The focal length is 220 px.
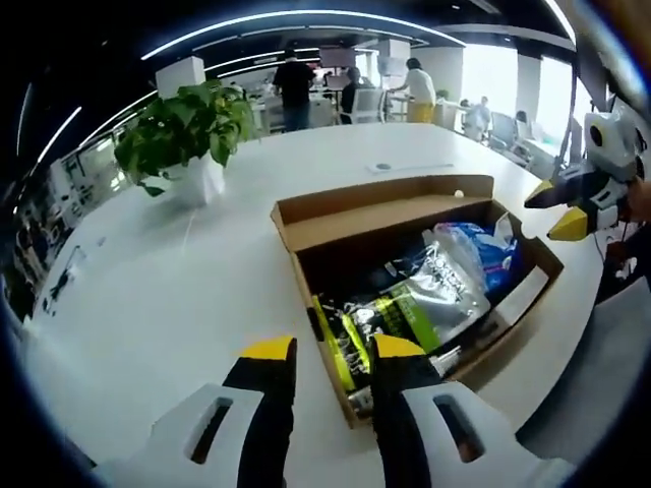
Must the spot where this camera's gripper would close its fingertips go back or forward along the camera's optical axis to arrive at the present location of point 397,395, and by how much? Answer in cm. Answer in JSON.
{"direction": "back", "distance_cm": 6.4}

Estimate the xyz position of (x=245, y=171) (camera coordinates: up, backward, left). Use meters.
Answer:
(0.215, -0.589, 0.266)

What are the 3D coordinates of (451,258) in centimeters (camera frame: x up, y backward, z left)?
(-1.8, -20.6, -12.6)

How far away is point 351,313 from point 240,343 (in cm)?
13.6

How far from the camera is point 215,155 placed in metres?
0.336

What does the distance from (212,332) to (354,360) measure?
17.9cm

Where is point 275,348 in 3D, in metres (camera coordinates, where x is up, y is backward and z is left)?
(-0.046, -0.084, 0.026)

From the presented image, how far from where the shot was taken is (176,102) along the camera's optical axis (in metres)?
0.253

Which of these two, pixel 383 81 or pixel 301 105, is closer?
pixel 301 105

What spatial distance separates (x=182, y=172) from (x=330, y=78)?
122.02 inches

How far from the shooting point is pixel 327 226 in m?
0.267

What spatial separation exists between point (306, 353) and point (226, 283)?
158 millimetres

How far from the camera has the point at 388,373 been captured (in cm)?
7.4

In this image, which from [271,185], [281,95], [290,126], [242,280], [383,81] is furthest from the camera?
[383,81]

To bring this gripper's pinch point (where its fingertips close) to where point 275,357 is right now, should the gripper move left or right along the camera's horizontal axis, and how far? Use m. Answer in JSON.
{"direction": "left", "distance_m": 0.021}

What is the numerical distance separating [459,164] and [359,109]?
2203 mm

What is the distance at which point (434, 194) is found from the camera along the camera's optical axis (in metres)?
0.382

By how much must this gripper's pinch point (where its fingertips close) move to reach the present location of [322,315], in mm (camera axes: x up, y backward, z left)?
(-21, -76, 8)

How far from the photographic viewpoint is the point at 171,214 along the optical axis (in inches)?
17.66

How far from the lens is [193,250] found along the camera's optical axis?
33.7 cm

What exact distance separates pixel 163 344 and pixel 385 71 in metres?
4.066

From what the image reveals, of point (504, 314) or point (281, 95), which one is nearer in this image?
point (504, 314)

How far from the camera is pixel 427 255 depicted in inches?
8.75

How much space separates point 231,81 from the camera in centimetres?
429.7

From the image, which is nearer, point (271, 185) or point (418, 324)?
point (418, 324)

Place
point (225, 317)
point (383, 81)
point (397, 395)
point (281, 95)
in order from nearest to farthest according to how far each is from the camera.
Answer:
point (397, 395)
point (225, 317)
point (281, 95)
point (383, 81)

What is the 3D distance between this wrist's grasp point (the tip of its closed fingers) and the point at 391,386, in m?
0.063
